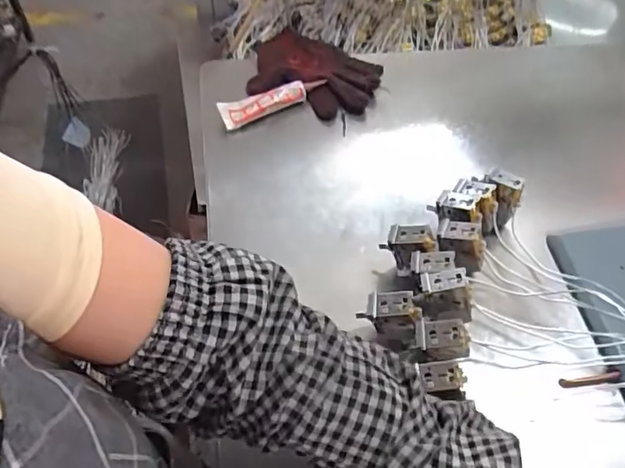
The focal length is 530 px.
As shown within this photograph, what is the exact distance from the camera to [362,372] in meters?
0.319

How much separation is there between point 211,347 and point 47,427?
8.4cm

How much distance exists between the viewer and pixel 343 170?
2.054 feet

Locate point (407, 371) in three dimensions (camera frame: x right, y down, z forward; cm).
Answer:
(6.1, 8.9, 33.6)

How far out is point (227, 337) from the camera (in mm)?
286

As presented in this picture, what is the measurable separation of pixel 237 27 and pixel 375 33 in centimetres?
29.5

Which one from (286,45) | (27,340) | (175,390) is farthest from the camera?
(286,45)

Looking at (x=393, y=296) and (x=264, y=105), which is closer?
(x=393, y=296)

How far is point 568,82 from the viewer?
2.416 ft

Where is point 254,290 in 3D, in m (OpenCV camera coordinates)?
(-0.032, 0.032, 0.298)

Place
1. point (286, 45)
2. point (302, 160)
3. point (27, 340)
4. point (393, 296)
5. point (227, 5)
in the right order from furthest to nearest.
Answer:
1. point (227, 5)
2. point (286, 45)
3. point (302, 160)
4. point (393, 296)
5. point (27, 340)

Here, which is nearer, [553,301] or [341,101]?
[553,301]

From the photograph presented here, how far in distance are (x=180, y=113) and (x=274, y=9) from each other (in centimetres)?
101.0

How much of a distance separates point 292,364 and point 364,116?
443 mm

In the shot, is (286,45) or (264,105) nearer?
(264,105)

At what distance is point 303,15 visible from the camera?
1.079 m

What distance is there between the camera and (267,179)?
61.6 centimetres

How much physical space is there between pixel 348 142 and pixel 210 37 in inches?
23.38

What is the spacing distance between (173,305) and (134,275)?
0.024 meters

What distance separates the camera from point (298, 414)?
306mm

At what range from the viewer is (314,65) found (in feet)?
2.310

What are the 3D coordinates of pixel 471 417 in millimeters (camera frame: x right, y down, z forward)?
(105, 122, 344)

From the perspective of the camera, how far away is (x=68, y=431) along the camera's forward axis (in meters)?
0.227
